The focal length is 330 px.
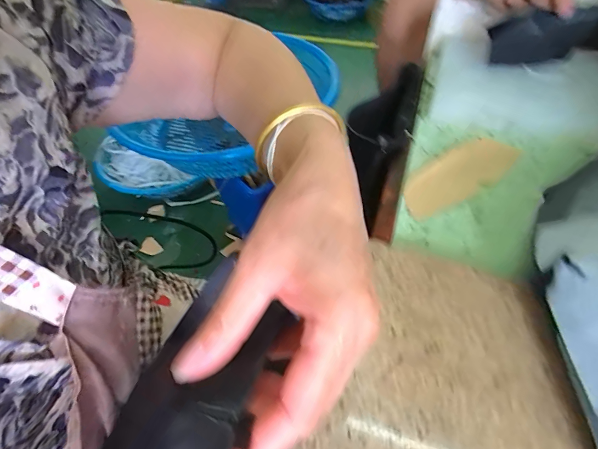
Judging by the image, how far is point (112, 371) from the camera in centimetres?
23.0

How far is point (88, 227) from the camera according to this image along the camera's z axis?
0.212m

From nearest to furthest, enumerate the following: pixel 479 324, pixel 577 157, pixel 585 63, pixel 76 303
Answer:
pixel 76 303, pixel 479 324, pixel 577 157, pixel 585 63

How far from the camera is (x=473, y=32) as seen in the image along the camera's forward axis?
0.451 metres

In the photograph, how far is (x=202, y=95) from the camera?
27.7cm

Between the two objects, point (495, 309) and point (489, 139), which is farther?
point (489, 139)

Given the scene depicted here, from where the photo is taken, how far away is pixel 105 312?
0.710 ft

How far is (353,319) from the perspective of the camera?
0.396ft

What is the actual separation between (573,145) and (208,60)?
397mm

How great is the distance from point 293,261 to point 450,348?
16.0 cm

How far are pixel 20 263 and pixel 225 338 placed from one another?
11.1cm

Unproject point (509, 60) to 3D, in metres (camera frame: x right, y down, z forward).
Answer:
(0.290, -0.226, 0.459)

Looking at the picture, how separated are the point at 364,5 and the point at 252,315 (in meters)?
2.329

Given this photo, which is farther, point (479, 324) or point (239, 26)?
point (239, 26)

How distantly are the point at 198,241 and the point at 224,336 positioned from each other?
119.7 cm

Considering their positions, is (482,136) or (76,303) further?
(482,136)

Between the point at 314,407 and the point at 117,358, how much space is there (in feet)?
0.584

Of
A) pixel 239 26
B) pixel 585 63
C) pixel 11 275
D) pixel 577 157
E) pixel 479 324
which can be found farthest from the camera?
pixel 585 63

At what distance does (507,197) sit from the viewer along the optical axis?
337mm

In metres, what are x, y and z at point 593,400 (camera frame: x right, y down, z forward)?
(0.165, 0.099, 0.187)

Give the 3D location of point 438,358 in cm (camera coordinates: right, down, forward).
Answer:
(9.5, 9.1, 22.7)

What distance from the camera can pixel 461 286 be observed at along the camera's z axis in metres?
0.259

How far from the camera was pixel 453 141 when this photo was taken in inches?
15.80
